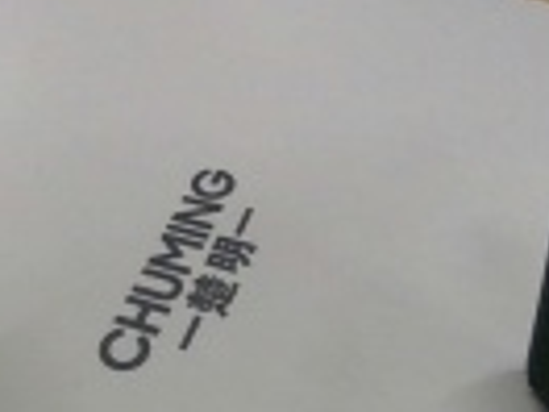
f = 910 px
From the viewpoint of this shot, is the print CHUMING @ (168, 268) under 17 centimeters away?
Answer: yes
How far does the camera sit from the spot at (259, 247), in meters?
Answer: about 0.115 meters
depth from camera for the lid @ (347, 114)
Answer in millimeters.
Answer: about 146 millimeters
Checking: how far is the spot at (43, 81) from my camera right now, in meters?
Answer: about 0.150 meters
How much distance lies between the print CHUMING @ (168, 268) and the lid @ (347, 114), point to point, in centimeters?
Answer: about 4.9 centimeters
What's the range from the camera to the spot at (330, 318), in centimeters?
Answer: about 10.4 centimeters
